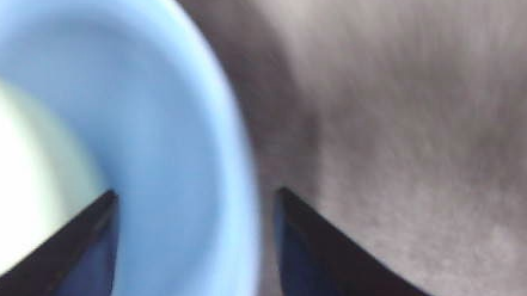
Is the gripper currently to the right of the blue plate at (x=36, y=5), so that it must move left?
yes

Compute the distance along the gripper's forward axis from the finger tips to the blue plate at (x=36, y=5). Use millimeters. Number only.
116

